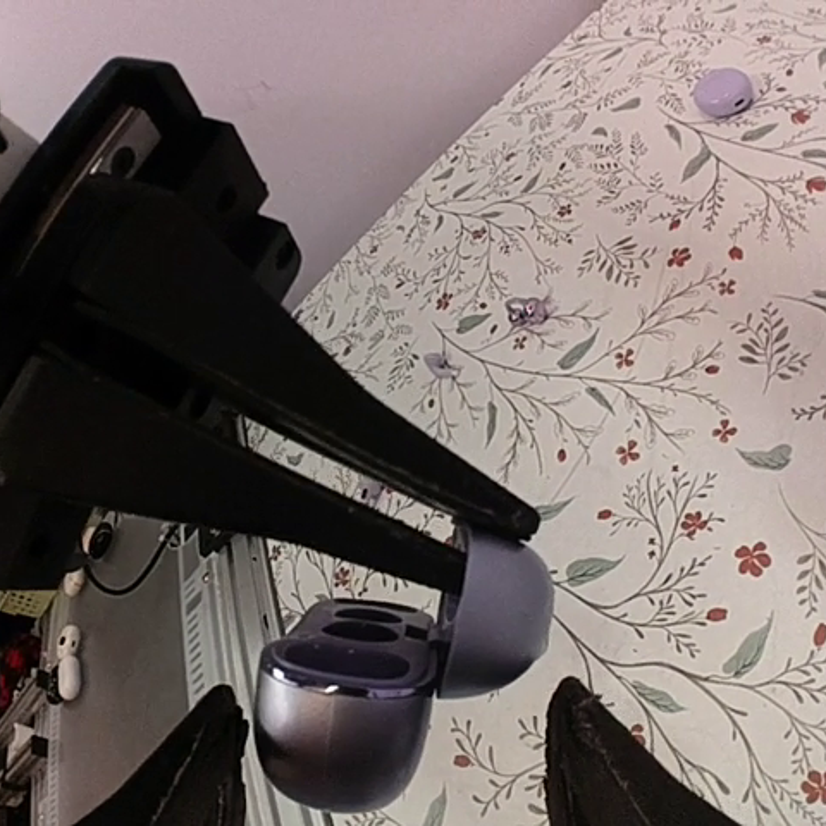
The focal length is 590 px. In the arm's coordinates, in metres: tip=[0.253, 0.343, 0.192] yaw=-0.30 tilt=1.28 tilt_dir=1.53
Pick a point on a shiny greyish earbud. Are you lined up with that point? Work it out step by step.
Shiny greyish earbud: at (525, 310)
Going straight down, the gripper lands at: (393, 710)
Error right in the picture ~ -0.023 m (measured parallel to the ground, though from here the point appears right of the landing spot)
Error up in the picture ~ 0.301 m
Picture right, in the arm's axes = (cos(yaw), sin(yaw)) = (cos(-0.30), sin(-0.30)) = (0.955, -0.296)
Picture up, in the arm's axes = (-sin(yaw), cos(yaw)) = (0.296, 0.955)
Move = error right * picture right + error up * picture up = -0.023 * (0.955, -0.296) + 0.301 * (0.296, 0.955) = (0.067, 0.294) m
Target = tip + move = (0.253, 0.343) + (0.067, 0.294) = (0.320, 0.637) m
Distance to move = sqrt(0.067**2 + 0.294**2) = 0.302 m
Lined up (within 0.02 m)? 0.302 >= 0.02, so no
